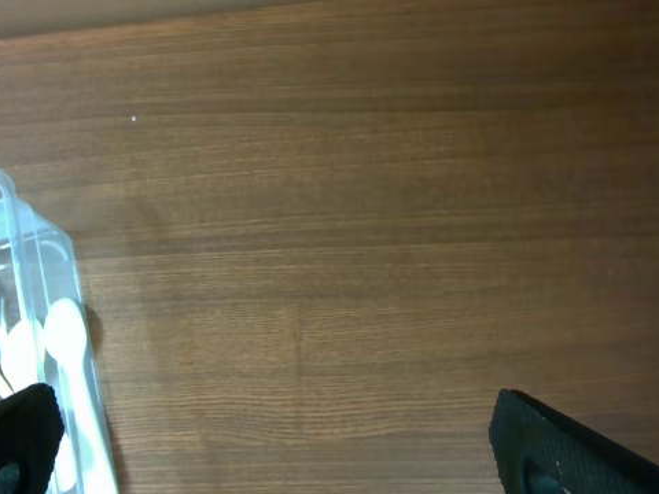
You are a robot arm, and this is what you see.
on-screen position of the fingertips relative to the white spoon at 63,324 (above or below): below
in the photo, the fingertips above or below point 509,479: above
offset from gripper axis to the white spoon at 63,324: 17 centimetres to the left, 13 centimetres down
